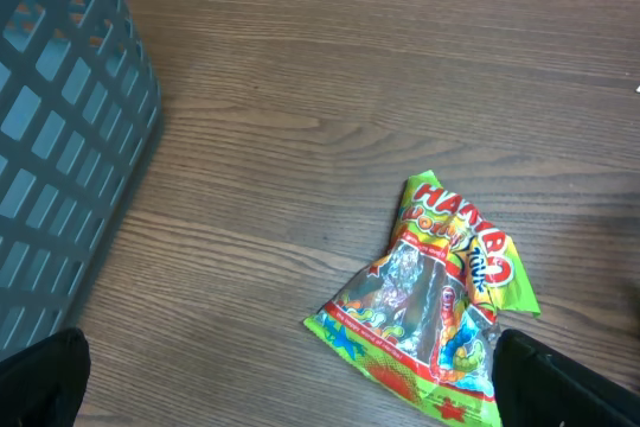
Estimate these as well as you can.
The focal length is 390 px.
Horizontally, the candy bag at column 407, row 324 is offset from the gripper to the right.
To be aimed dead at the grey basket at column 32, row 95, I should move in my camera view up.
To be in line with the grey basket at column 32, row 95, the fingertips should slide 13.0 cm left.
For the fingertips to be even with the candy bag at column 407, row 324, the arm must advance 13.5 cm.
Only counting the approach direction, the grey basket at column 32, row 95 is forward of the fingertip plane by 13.2 cm.
